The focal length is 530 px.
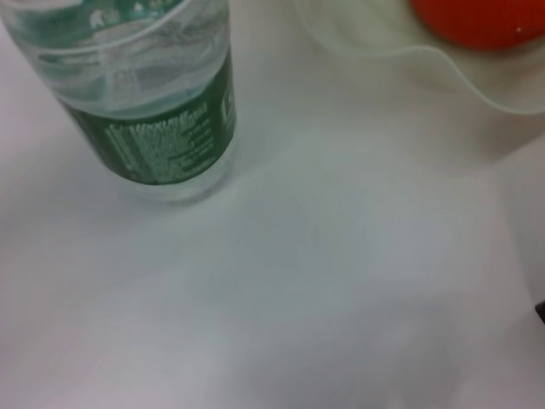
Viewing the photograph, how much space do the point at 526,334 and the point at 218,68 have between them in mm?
160

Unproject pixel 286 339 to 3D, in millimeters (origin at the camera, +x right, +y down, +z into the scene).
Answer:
(6, 54, 210)

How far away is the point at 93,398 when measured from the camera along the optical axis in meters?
0.20

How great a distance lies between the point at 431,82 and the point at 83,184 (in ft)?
0.54

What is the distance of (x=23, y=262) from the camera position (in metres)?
0.22

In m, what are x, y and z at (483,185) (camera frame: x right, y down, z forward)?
(0.094, -0.008, 0.235)

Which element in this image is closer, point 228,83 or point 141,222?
point 228,83

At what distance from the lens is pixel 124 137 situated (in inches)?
6.41

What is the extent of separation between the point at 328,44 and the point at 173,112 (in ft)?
0.41

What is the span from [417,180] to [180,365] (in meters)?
0.13

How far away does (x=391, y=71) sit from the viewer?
25.2 cm

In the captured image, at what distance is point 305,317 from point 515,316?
86mm

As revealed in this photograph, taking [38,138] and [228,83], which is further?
[38,138]

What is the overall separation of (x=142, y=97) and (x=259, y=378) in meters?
0.12

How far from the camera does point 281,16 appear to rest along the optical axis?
0.853ft

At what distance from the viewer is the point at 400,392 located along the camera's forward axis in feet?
0.67

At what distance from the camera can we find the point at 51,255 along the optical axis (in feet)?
0.72

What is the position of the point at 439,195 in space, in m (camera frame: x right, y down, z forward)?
(0.073, -0.004, 0.233)

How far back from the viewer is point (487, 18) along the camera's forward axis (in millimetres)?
224

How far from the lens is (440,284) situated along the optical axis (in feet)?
0.72
